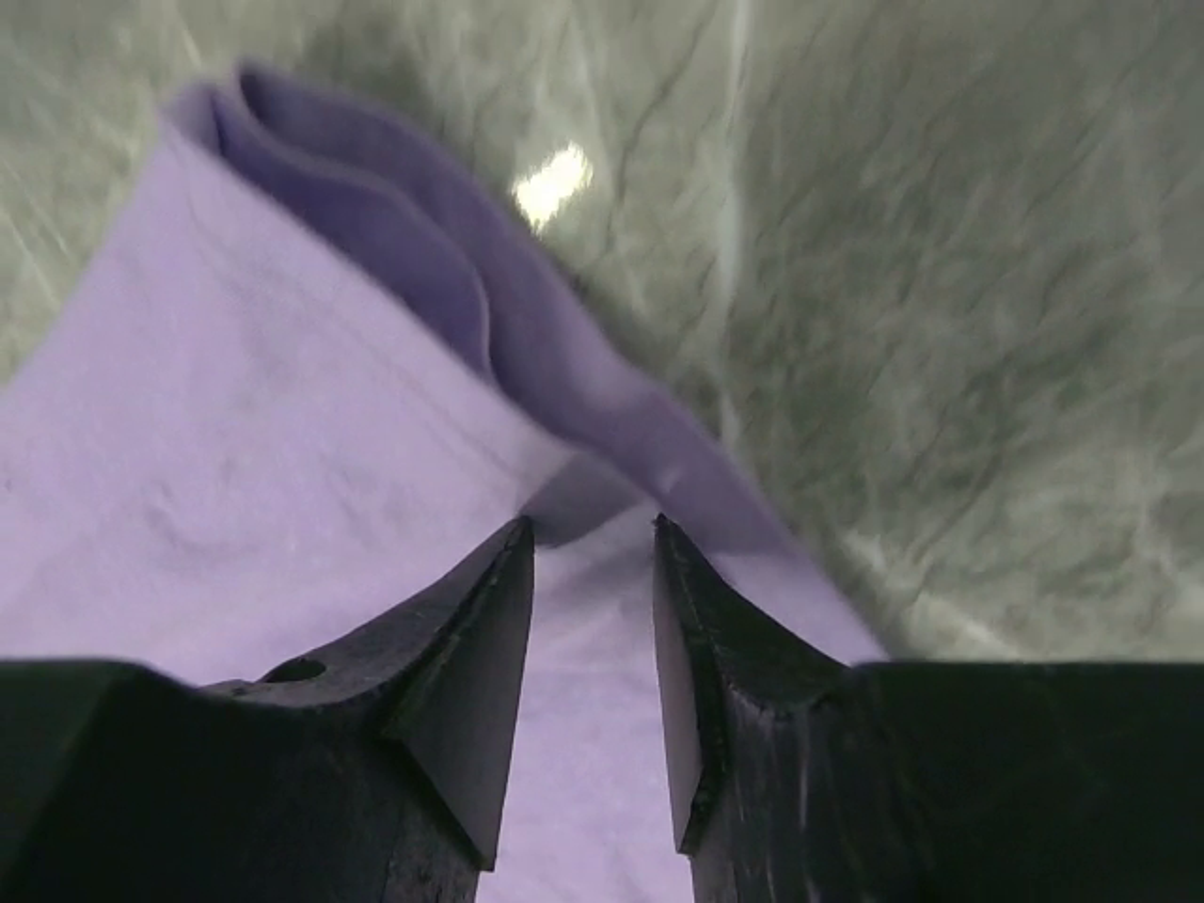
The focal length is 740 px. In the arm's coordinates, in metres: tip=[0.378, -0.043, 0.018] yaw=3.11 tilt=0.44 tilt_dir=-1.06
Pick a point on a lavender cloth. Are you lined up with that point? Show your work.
Lavender cloth: at (315, 367)
Where the gripper would land: (593, 533)
Offset right in the image ≈ -0.056 m
Offset up in the image ≈ 0.032 m
Image right, in the arm's axes = (cos(yaw), sin(yaw)) = (cos(3.11), sin(3.11)) = (-1.000, 0.032)
Image up, in the arm's axes = (-sin(yaw), cos(yaw)) = (-0.032, -1.000)
Move = offset right × image right + offset up × image up = -0.056 × (-1.000, 0.032) + 0.032 × (-0.032, -1.000) = (0.055, -0.034) m
New position = tip + move = (0.378, -0.043) + (0.055, -0.034) = (0.433, -0.077) m
Length of the move = √(0.055² + (-0.034)²) = 0.065 m
Lined up (within 0.02 m)? 0.065 ≥ 0.02, so no
